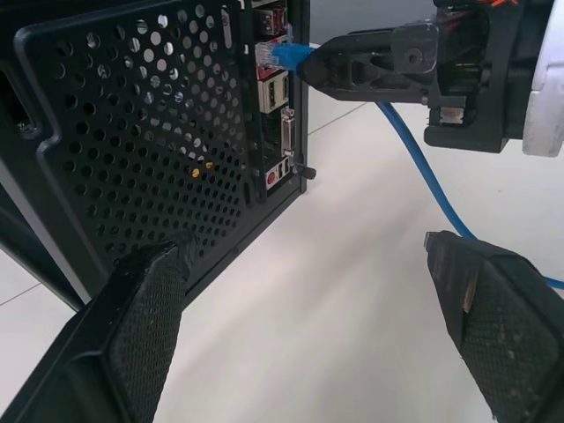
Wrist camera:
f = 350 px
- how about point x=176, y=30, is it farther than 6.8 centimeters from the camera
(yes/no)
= yes
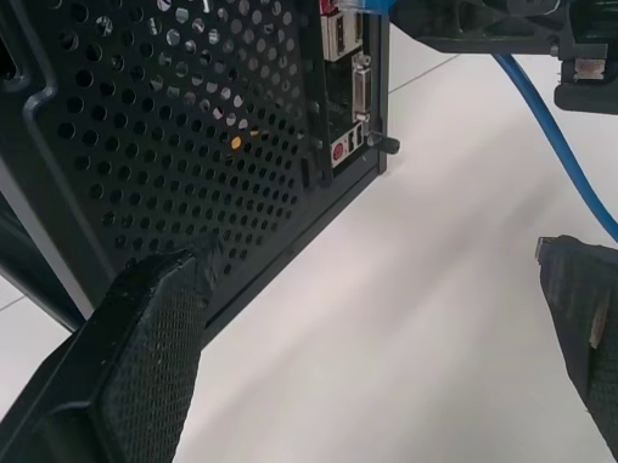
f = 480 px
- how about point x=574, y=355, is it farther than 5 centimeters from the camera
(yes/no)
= yes
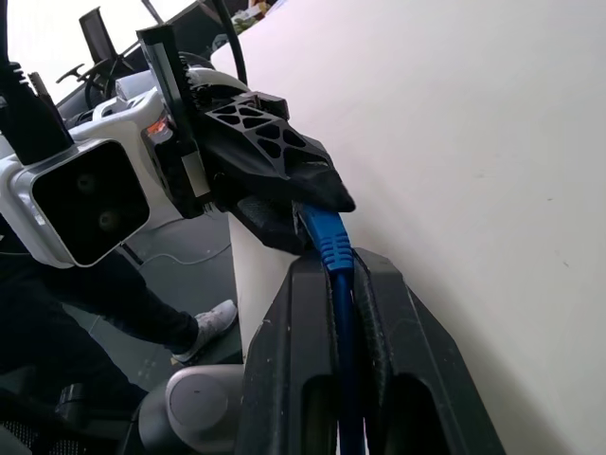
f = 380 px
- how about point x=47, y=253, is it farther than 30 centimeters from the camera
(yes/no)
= no
